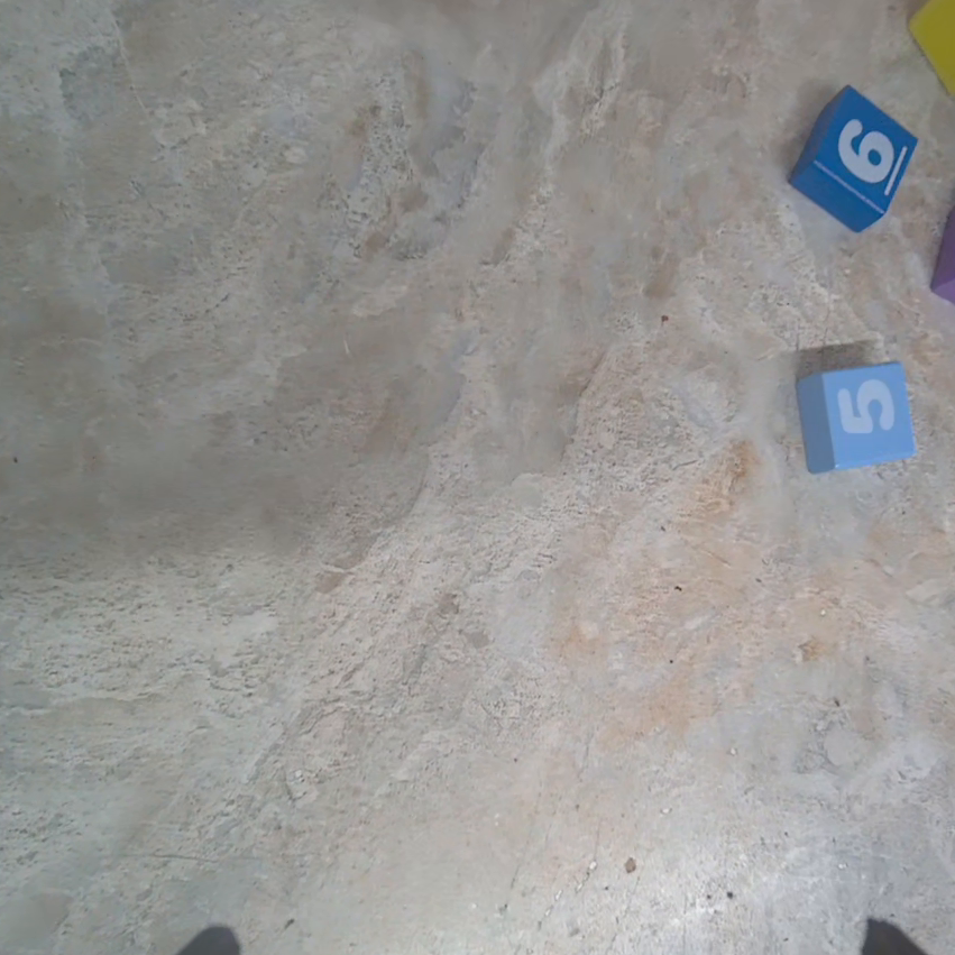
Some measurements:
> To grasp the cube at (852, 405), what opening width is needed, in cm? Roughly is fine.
3
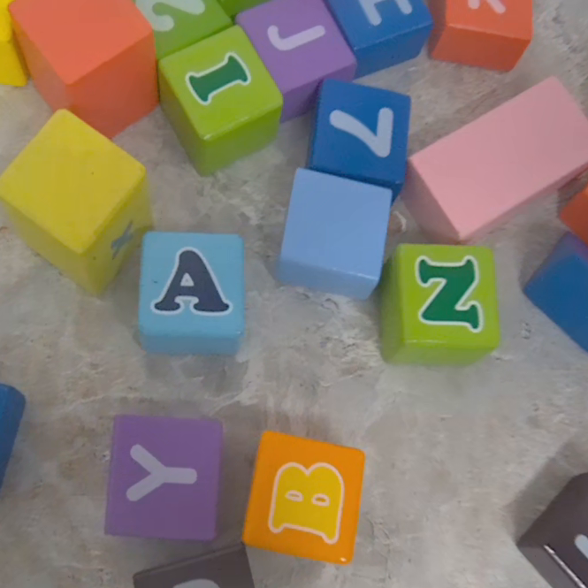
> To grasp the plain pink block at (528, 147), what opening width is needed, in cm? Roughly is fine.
3
